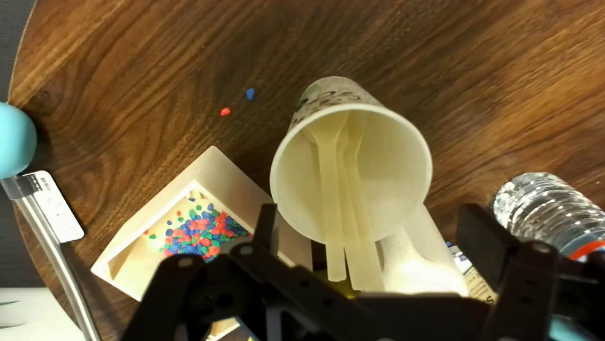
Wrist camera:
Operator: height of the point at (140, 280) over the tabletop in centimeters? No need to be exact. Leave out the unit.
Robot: 5
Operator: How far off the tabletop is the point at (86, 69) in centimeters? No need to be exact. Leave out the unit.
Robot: 0
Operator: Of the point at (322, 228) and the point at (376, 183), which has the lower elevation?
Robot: point at (376, 183)
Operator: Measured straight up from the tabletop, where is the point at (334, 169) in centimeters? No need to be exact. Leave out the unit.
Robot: 8
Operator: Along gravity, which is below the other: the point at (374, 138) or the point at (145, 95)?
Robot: point at (145, 95)
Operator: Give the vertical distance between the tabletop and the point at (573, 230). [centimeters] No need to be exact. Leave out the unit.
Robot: 8
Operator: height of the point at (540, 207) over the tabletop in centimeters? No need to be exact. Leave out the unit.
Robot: 5
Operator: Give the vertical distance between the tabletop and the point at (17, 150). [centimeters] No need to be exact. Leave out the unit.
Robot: 3
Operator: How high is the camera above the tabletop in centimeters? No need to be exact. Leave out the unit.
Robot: 27
